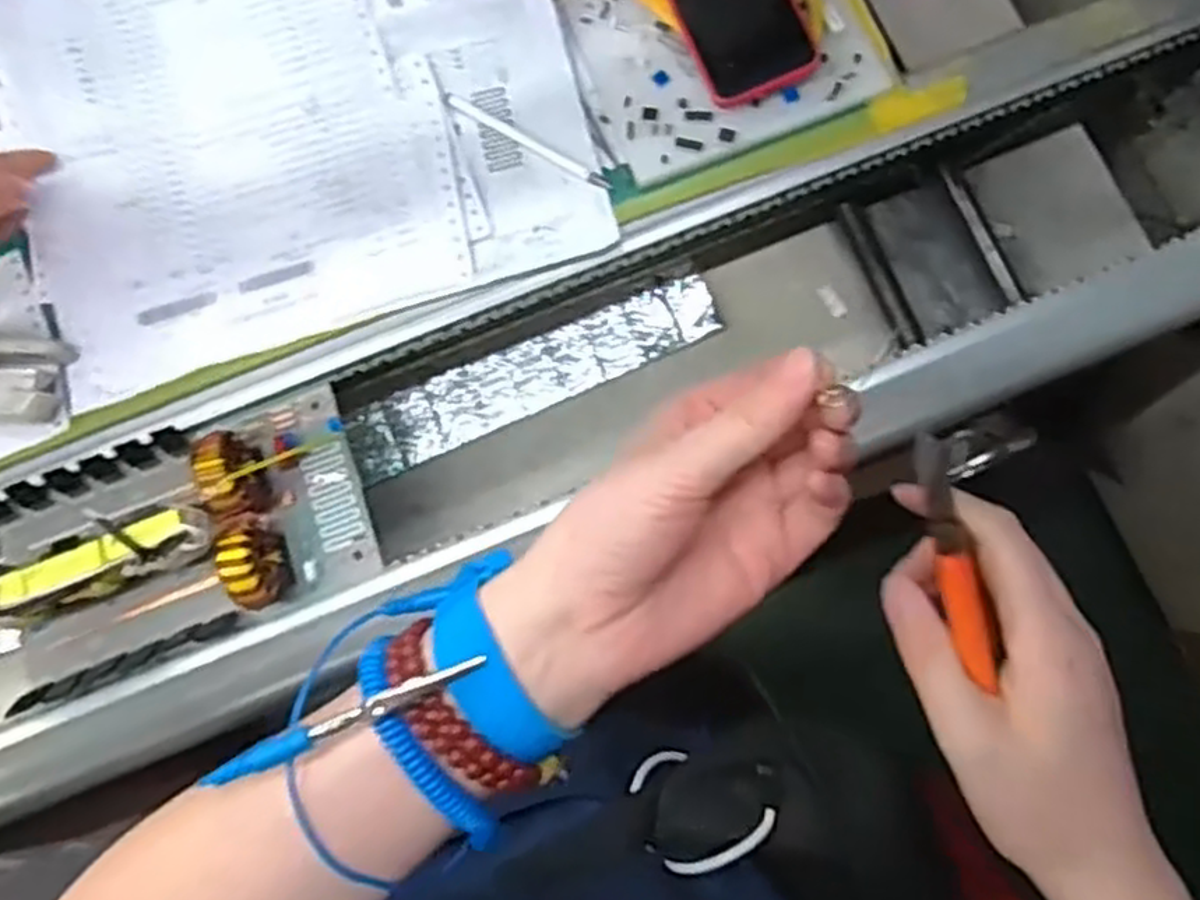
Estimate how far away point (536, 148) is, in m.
0.644
